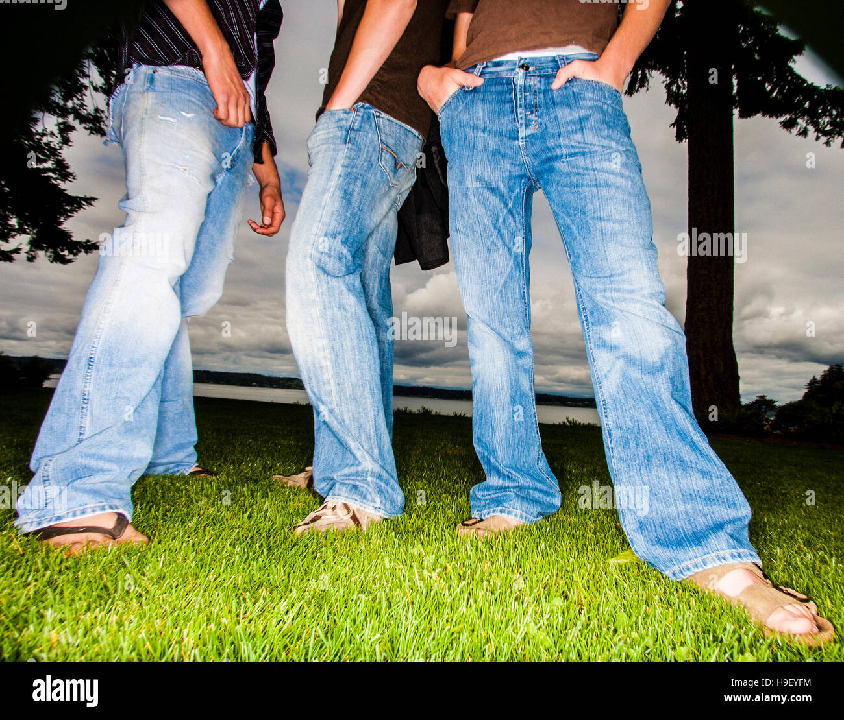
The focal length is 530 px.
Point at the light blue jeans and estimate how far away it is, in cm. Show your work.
Location: (608, 306)
Opposite edges: (495, 61), (672, 576)
Size in the image = √((672 - 495)² + (576 - 61)²) = 545 px
Physical size ≈ 99.8 cm
Distance from the camera = focal length × physical size / size in the image = 530 × 99.8 / 545 = 97.1 cm
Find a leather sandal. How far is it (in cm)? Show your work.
Location: (767, 601)
Opposite edges: (695, 573), (834, 636)
Size in the image = √((834 - 695)² + (636 - 573)²) = 153 px
Physical size ≈ 21.0 cm
Distance from the camera = focal length × physical size / size in the image = 530 × 21.0 / 153 = 72.7 cm
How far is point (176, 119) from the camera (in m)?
1.018
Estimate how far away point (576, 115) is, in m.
0.981
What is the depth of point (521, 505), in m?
1.095
